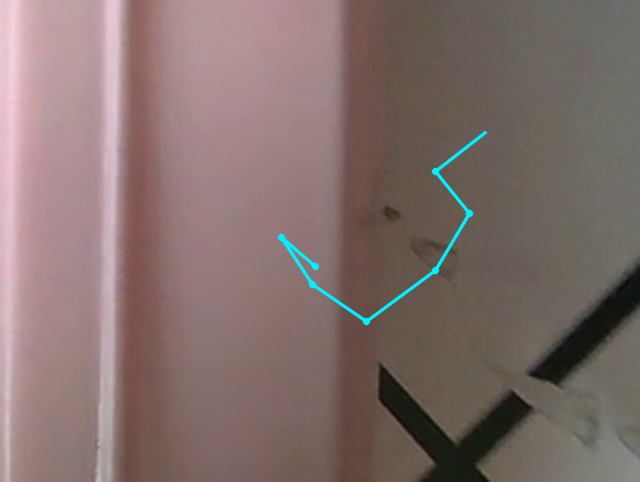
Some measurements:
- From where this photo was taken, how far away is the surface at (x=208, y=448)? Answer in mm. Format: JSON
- {"result_mm": 61}
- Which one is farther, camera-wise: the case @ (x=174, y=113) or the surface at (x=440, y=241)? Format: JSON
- {"result": "surface at (x=440, y=241)"}
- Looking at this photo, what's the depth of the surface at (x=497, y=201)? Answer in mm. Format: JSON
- {"result_mm": 131}
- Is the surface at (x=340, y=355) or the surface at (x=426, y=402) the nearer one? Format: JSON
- {"result": "surface at (x=340, y=355)"}
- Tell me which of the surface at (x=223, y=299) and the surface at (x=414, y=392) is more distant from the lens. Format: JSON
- {"result": "surface at (x=414, y=392)"}
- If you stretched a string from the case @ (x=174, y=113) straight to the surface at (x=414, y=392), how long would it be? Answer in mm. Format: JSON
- {"result_mm": 84}
